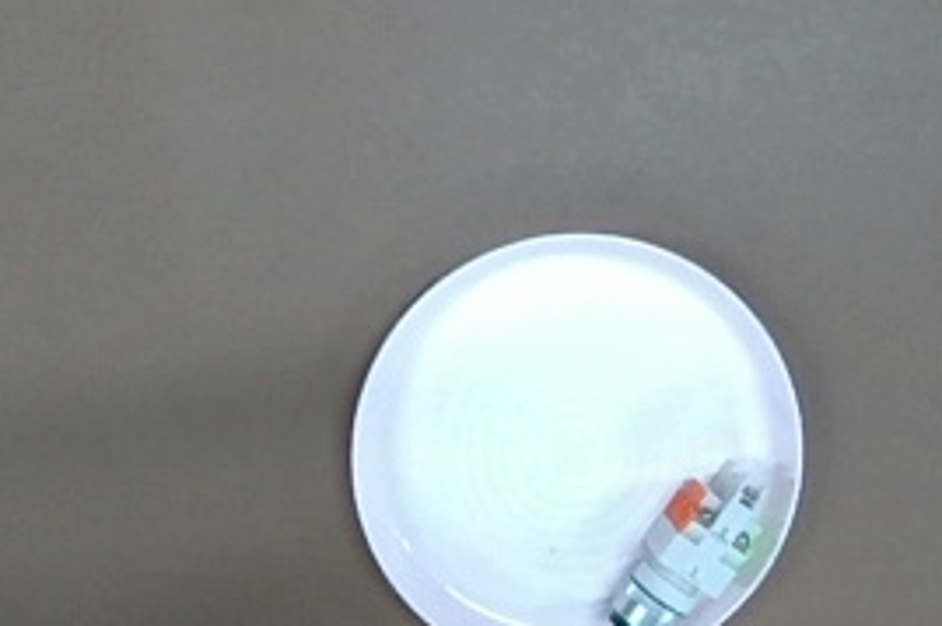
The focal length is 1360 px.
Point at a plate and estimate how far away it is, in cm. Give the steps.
Pixel: (576, 375)
Endpoints: (351, 456), (800, 456)
Size in the image = 800 − 351 = 449 px
Physical size ≈ 18.5 cm
Distance from the camera = focal length × physical size ÷ size in the image = 1360 × 18.5 ÷ 449 = 56.0 cm
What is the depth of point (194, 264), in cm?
56.3
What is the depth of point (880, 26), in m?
0.545
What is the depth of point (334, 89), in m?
0.551
